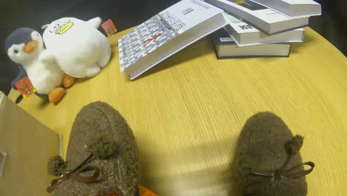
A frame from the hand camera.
checking depth order, the desk near [192, 95] or the point at [60, 97] nearer the camera? the desk near [192, 95]
checking depth order, the point at [44, 36] or the point at [203, 116] nearer the camera? the point at [203, 116]
checking depth order, the point at [164, 20] or the point at [174, 46] nearer the camera? the point at [174, 46]
Depth of the open book near [166, 34] from the viewer? 0.344 m
how far is the desk near [192, 95] from the open book near [166, 34] in real life 0.150 m
Checking: how far is the point at [154, 32] from my camera right now? 0.376 m
